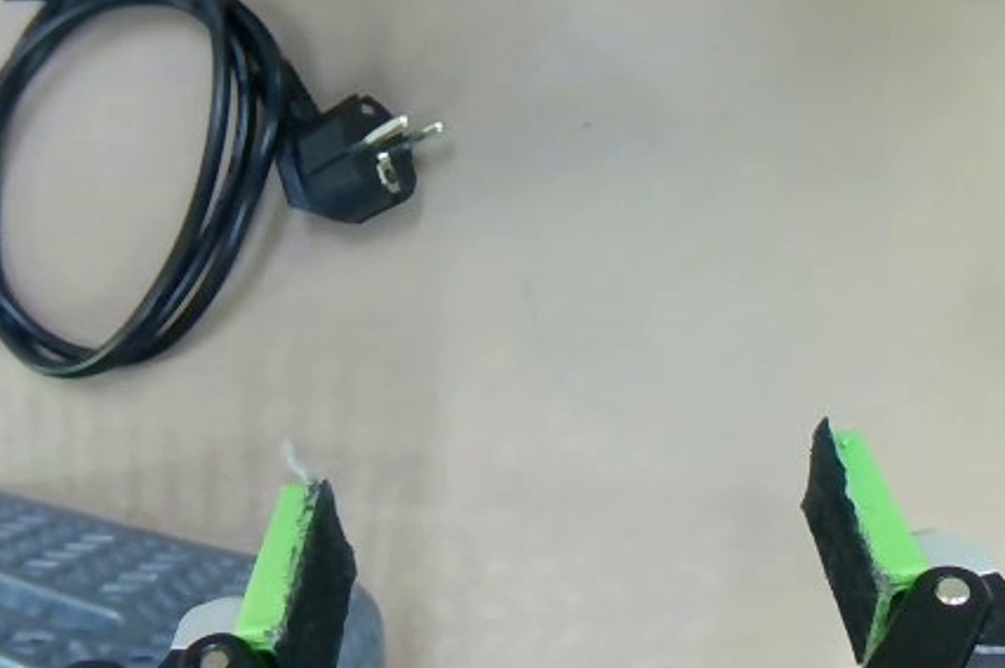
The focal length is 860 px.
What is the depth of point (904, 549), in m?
0.10
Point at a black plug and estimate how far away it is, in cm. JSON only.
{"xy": [349, 161], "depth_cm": 25.2}
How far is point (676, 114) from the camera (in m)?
0.28
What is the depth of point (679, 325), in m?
0.28
